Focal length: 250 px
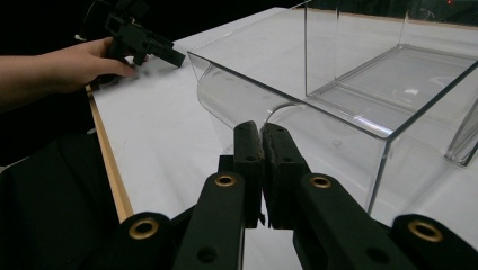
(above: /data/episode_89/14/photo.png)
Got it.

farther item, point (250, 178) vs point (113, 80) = point (113, 80)
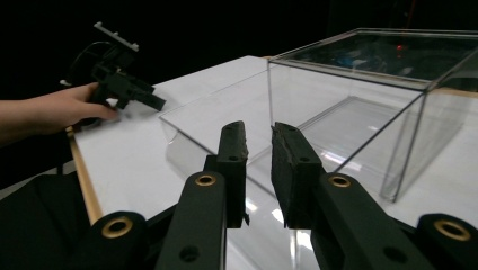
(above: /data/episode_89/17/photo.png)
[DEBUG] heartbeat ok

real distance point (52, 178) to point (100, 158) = 4.8 in
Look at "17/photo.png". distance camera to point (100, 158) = 13.8 in
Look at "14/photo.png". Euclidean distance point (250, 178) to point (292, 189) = 0.5 in
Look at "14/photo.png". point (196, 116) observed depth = 11.6 in
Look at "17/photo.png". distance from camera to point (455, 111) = 10.0 in
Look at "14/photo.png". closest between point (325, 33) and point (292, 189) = point (292, 189)
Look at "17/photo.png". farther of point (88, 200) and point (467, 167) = point (88, 200)
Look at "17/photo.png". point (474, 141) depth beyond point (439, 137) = 1.5 in
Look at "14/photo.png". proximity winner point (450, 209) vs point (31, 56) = point (450, 209)
